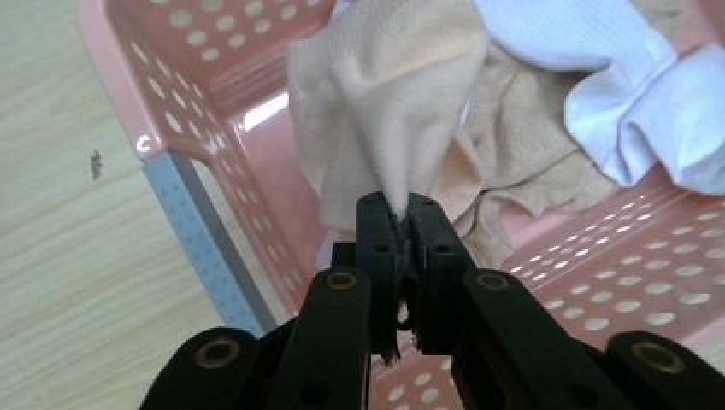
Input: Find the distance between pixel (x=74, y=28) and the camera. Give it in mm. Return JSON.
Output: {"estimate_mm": 210}
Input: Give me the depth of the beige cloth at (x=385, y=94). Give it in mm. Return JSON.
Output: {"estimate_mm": 108}
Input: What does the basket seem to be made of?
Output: The basket seems to be made of plastic.
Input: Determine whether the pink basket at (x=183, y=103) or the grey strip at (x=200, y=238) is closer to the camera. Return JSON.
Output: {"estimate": "grey strip"}
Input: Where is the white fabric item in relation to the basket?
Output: The white fabric item is in the basket, next to the beige fabric.
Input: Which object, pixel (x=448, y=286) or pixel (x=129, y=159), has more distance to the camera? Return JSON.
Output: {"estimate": "pixel (x=129, y=159)"}
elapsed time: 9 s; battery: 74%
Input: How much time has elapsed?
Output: 9 seconds
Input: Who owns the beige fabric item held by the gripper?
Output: I can't tell from the photo who owns it.
